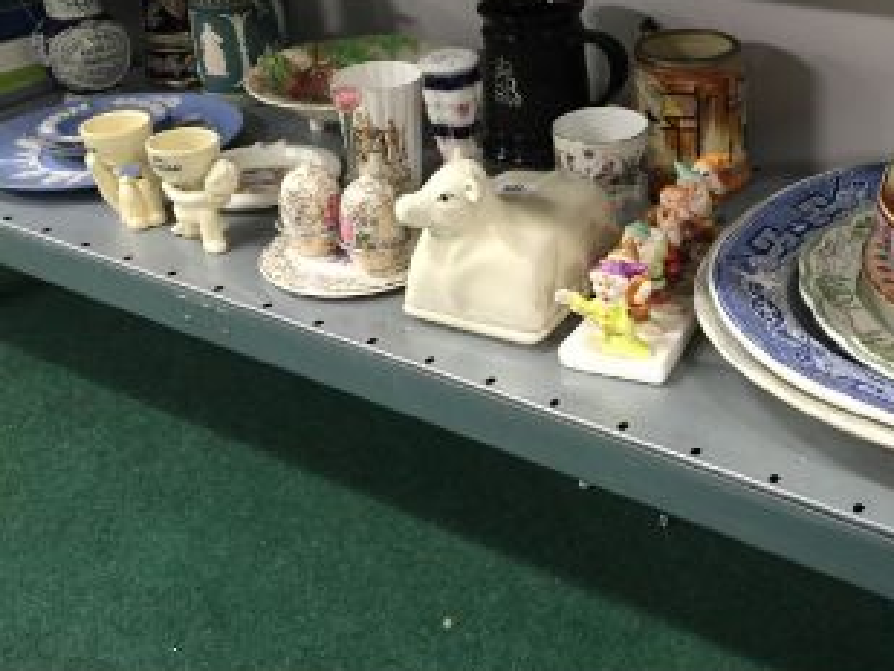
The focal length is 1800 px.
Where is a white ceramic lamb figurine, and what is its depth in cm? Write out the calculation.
Pixel: (501, 250)
Edge pixels: (409, 267), (614, 232)
Size in pixels = √((614 − 409)² + (267 − 232)²) = 208 px
Actual size ≈ 15.9 cm
Depth = focal length × actual size ÷ size in pixels = 1800 × 15.9 ÷ 208 = 137.6 cm
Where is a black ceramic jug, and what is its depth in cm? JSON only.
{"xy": [536, 73], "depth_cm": 155.1}
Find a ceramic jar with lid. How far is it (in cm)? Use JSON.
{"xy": [79, 36], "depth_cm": 179.7}
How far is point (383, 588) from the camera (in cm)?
154.3
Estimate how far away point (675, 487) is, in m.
1.262
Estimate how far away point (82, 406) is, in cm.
179.5
